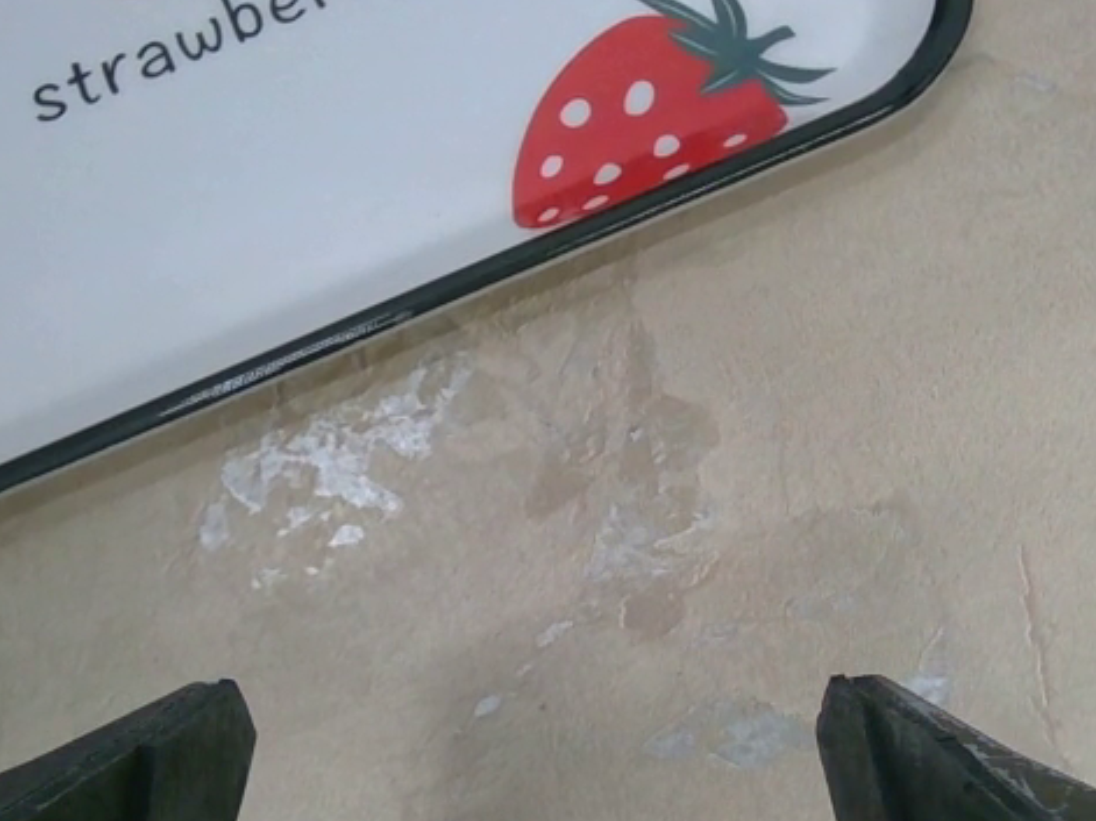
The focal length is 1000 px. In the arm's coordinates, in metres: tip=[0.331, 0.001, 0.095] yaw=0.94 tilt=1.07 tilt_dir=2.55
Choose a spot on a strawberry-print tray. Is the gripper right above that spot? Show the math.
Strawberry-print tray: pixel (10, 201)
Going straight down, the gripper lands at: (583, 730)
Error right in the picture: about -0.148 m
Error up in the picture: about 0.135 m
Picture right, in the arm's axes = (cos(yaw), sin(yaw)) = (cos(0.94), sin(0.94)) = (0.590, 0.808)
Picture up, in the arm's axes = (-sin(yaw), cos(yaw)) = (-0.808, 0.590)
Move = error right * picture right + error up * picture up = -0.148 * (0.590, 0.808) + 0.135 * (-0.808, 0.590) = (-0.196, -0.040) m
New position = tip + move = (0.331, 0.001) + (-0.196, -0.040) = (0.135, -0.039) m
Length of the move = sqrt((-0.196)^2 + (-0.040)^2) = 0.200 m
Lined up (within 0.02 m)? 0.200 >= 0.02, so no
